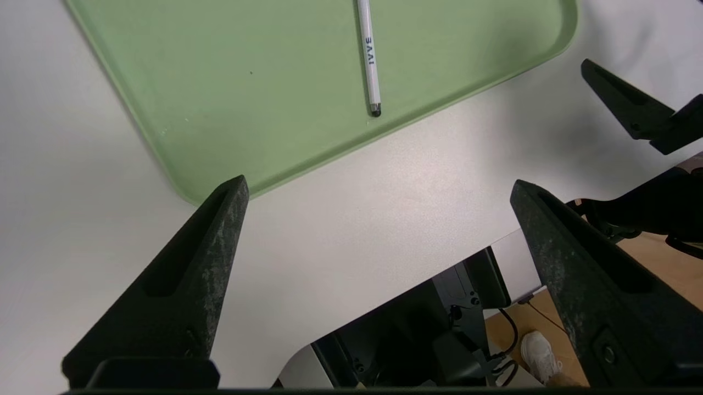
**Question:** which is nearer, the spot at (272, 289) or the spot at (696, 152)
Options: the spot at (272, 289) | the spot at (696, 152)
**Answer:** the spot at (272, 289)

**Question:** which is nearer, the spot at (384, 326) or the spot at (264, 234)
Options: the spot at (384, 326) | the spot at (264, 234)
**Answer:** the spot at (264, 234)

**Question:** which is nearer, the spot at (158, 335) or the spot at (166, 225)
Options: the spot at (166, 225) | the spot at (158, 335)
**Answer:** the spot at (158, 335)

